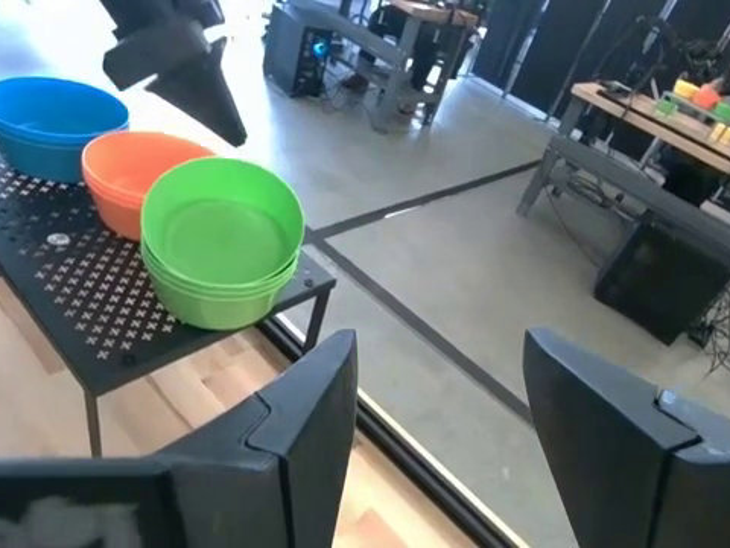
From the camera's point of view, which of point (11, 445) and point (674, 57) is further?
point (674, 57)

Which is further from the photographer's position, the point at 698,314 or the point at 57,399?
the point at 698,314

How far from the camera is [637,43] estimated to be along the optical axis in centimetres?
336.0

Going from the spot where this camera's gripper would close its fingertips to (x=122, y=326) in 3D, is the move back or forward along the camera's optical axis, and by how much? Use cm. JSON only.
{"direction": "forward", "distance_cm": 27.7}

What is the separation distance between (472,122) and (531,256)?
196.7cm

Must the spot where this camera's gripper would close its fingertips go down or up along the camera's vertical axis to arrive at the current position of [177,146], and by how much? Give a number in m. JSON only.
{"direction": "up", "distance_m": 0.144}

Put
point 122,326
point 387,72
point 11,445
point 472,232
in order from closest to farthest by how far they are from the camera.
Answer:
point 122,326, point 11,445, point 472,232, point 387,72

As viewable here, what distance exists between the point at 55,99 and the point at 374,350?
1.43 m

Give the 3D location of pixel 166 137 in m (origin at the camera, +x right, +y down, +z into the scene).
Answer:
(-0.195, -0.135, 0.503)

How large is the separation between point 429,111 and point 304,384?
4.14m

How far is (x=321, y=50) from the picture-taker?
11.799 feet

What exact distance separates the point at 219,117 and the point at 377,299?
1732 millimetres

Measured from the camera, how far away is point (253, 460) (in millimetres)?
56

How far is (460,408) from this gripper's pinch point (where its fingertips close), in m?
1.71

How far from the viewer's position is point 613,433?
70mm

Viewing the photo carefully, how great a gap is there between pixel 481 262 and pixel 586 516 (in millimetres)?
2528

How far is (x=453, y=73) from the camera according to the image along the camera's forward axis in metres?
4.01

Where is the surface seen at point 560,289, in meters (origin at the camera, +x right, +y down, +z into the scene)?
(1.031, 0.083, 2.527)

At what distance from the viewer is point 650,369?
220.4 centimetres

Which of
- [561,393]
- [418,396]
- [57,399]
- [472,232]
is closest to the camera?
[561,393]

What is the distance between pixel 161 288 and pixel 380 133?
335.5 centimetres

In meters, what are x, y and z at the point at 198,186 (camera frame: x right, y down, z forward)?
(-0.139, -0.074, 0.429)

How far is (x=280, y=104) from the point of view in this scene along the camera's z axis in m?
3.51

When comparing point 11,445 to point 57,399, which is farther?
point 57,399

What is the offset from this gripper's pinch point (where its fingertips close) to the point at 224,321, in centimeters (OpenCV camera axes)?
(-12.8, 1.9, 28.6)

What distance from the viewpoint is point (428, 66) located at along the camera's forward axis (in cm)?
362.0

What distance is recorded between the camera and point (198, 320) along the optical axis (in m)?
0.39
